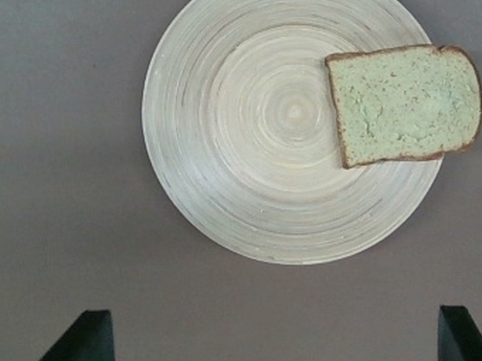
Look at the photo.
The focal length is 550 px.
(1) For someone standing behind the camera and looking the same way, is the bread seen at (408, 101) to their right or left?
Solution: right
(2) If I widen the canvas only on the side opposite where the bread seen at (408, 101) lies relative to the gripper, do I extend the right or left edge?
Solution: left
